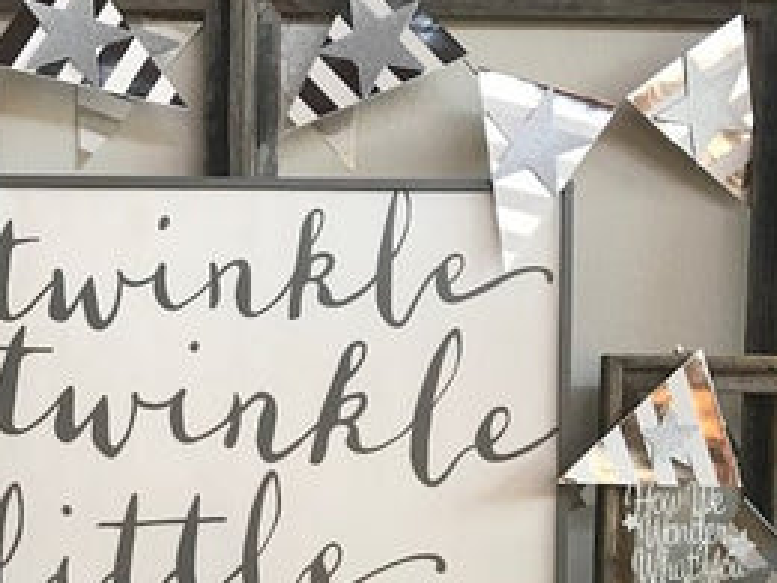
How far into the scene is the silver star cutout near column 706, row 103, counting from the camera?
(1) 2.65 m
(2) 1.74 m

(2)

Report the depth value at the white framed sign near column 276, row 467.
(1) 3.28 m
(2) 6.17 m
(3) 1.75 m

(3)

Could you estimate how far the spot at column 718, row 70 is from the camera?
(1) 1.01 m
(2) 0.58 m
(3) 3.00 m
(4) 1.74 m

(4)

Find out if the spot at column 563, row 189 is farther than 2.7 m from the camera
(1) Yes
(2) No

(2)

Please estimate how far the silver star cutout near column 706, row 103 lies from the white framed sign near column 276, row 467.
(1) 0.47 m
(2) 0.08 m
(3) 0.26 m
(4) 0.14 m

(1)

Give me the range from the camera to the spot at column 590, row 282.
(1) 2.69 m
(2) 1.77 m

(2)

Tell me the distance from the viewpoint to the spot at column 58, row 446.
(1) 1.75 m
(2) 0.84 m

(1)

